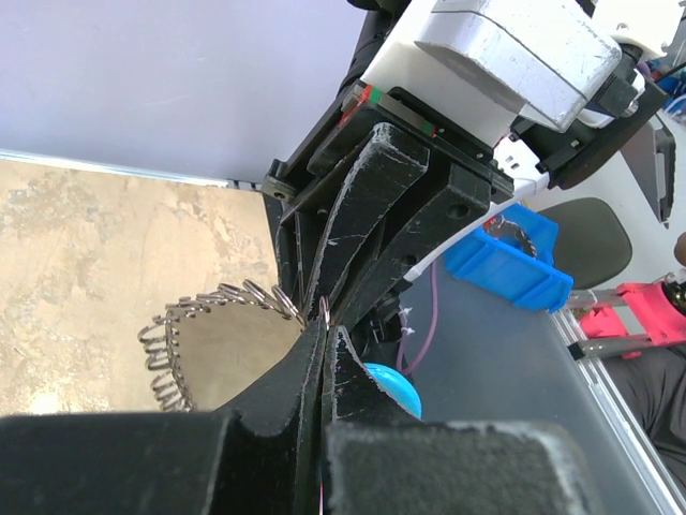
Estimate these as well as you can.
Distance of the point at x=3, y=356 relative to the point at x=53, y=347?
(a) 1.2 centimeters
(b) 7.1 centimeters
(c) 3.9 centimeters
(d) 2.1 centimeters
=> (c)
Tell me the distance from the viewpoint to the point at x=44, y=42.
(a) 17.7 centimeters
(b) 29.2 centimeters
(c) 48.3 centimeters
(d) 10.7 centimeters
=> (c)
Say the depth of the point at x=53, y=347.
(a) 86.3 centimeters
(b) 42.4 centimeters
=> (b)
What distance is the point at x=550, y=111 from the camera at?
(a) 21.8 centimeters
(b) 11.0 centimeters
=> (b)
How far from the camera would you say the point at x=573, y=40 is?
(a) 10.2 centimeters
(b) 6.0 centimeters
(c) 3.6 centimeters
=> (a)
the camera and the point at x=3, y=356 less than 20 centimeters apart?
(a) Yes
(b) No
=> (b)
